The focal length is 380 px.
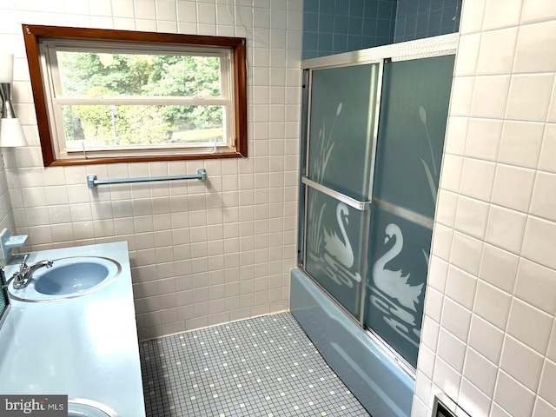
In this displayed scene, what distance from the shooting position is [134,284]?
7.52 ft

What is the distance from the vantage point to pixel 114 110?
208 cm

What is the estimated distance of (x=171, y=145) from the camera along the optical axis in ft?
7.32

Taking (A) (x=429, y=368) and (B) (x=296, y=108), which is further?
(B) (x=296, y=108)

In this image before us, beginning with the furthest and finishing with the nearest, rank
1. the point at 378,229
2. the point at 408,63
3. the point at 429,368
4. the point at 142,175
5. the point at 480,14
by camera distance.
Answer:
the point at 142,175 → the point at 378,229 → the point at 408,63 → the point at 429,368 → the point at 480,14

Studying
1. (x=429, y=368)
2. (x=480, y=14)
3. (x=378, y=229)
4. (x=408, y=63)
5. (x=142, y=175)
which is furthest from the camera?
(x=142, y=175)

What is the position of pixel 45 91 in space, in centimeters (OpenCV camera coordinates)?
(-116, -58, 190)

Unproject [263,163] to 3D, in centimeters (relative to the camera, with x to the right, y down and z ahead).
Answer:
(-9, -28, 238)

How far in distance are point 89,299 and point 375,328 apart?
1.31 m

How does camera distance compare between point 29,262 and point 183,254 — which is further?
point 183,254

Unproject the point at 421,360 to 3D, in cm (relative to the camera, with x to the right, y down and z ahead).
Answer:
(49, 52, 131)

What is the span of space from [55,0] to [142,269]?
1.44 m

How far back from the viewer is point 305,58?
2.30m

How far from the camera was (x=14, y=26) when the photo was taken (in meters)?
1.74

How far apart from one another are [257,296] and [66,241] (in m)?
1.23

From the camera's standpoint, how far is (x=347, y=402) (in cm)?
194

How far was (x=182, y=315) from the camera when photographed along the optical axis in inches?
97.2

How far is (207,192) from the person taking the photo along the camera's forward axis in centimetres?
230

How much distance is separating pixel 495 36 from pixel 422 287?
37.8 inches

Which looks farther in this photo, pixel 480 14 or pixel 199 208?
pixel 199 208

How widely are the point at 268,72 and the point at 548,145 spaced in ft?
5.55

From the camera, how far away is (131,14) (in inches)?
75.2

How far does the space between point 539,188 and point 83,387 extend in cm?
124
